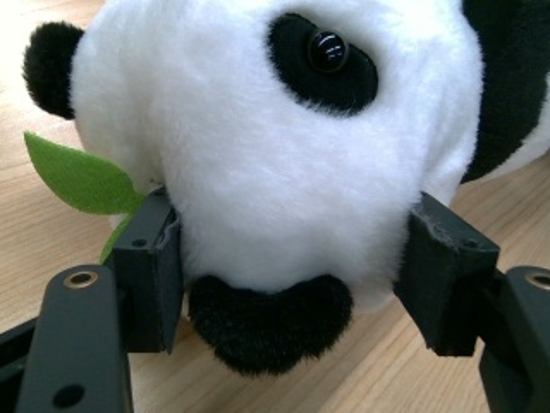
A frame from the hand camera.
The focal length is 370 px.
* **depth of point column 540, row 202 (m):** 0.23
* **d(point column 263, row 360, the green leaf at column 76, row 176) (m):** 0.07
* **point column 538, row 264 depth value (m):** 0.20
